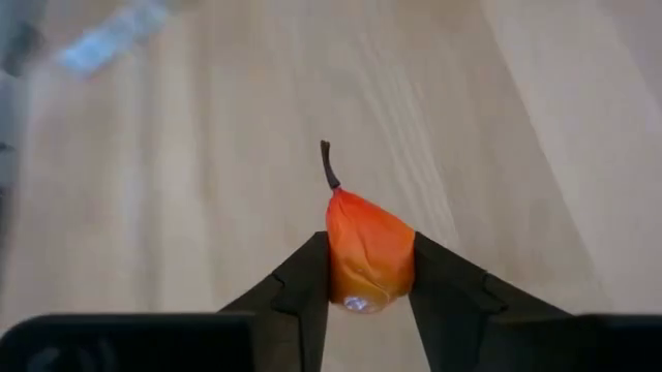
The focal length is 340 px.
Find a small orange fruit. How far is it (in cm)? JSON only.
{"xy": [369, 253], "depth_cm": 9.0}
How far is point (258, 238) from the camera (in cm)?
18.7
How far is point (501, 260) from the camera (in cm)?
14.2
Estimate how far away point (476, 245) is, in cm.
14.7
